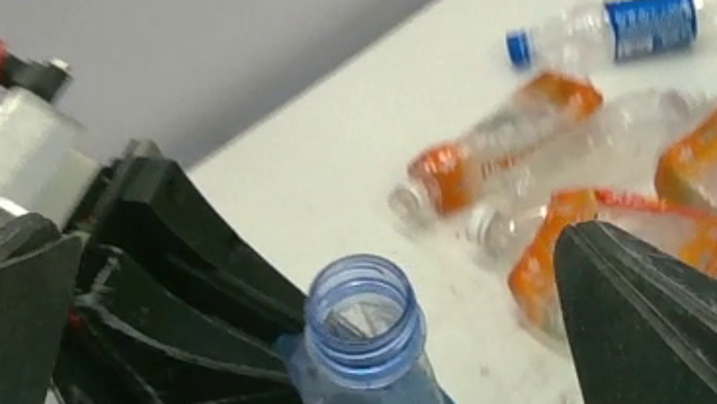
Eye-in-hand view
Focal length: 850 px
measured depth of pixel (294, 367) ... 29.1 cm
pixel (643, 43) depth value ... 78.8 cm
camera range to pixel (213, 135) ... 90.8 cm
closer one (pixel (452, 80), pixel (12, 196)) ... pixel (12, 196)
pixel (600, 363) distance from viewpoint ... 13.1 cm
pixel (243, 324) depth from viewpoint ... 30.9 cm
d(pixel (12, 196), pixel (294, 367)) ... 10.9 cm
